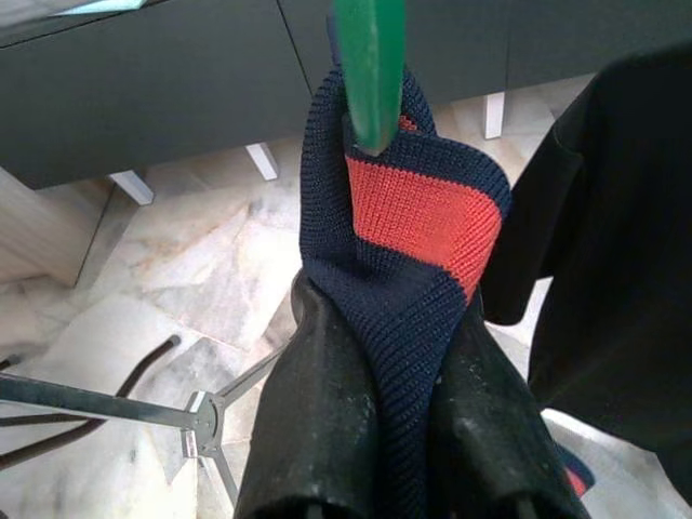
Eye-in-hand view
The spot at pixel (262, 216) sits 1.093 m from the camera.
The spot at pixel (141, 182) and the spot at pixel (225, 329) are 0.509 m apart.
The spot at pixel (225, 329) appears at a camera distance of 0.949 m.
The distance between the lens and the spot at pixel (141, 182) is 1.157 m.
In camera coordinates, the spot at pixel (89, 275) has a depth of 1.141 m.
